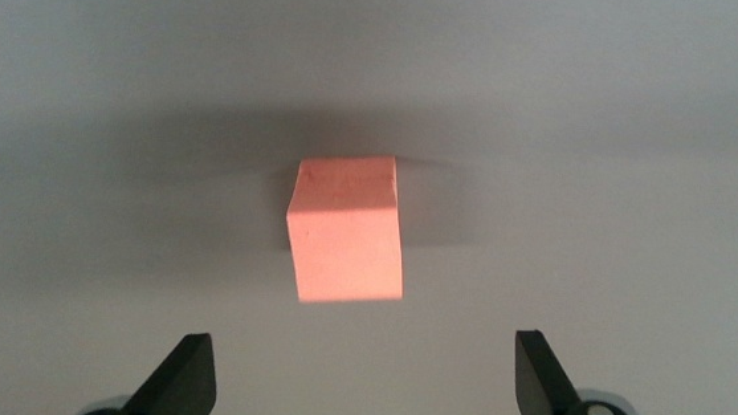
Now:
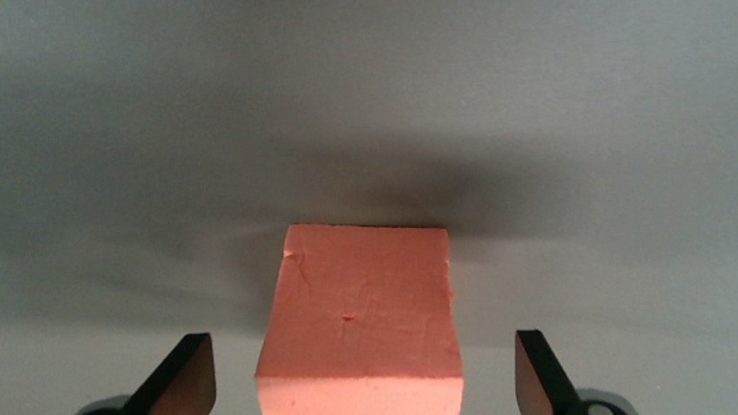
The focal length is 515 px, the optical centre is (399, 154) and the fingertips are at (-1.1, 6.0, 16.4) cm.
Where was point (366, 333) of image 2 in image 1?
[345, 198]
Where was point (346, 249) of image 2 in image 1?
[334, 167]
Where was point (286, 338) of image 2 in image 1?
[302, 201]
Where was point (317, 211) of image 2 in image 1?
[317, 151]
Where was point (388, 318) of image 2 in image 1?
[358, 191]
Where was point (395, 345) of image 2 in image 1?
[363, 197]
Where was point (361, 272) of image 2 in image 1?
[343, 174]
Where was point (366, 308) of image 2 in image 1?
[345, 189]
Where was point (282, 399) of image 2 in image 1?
[301, 230]
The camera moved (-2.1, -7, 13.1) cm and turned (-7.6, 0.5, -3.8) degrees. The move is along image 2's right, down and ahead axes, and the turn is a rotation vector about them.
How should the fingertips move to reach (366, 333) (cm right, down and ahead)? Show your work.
Same point in image 1: (345, 198)
Lens distortion: small
Without the rotation = (345, 198) rotated by (7.6, -0.5, 3.8) degrees = (340, 126)
Disparity in y = 126 - 333 = -207 px
Pixels from centre = 126 - 154 = -28 px
Depth = (focal length * move down - pixels from centre * move ahead) / disparity = (515 * (-7) - (-28) * 13.1) / (-207) = (-3605 - (-366.8)) / (-207) = -3238.2 / (-207) = 15.6 cm
Right of the camera = (x - centre x) * depth / focal length = (366 - 399) * 15.6 / 515 = -1.0 cm
Down from the camera = (y - centre y) * depth / focal length = (333 - 154) * 15.6 / 515 = 5.4 cm
Offset = (right, down, depth) - fingertips = (-1.0, 5.4, 15.6) - (-1.1, 6.0, 16.4) = (0.1, -0.6, -0.8) cm
Between the fingers? yes
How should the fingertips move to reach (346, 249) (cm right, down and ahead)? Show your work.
Same point in image 1: (334, 167)
Lens distortion: small
Without the rotation = (334, 167) rotated by (7.6, -0.5, 3.8) degrees = (331, 94)
Disparity in y = 94 - 249 = -155 px
Pixels from centre = 94 - 154 = -60 px
Depth = (focal length * move down - pixels from centre * move ahead) / disparity = (515 * (-7) - (-60) * 13.1) / (-155) = (-3605 - (-786)) / (-155) = -2819 / (-155) = 18.2 cm
Right of the camera = (x - centre x) * depth / focal length = (346 - 399) * 18.2 / 515 = -1.9 cm
Down from the camera = (y - centre y) * depth / focal length = (249 - 154) * 18.2 / 515 = 3.4 cm
Offset = (right, down, depth) - fingertips = (-1.9, 3.4, 18.2) - (-1.1, 6.0, 16.4) = (-0.8, -2.6, 1.8) cm
Between the fingers? no
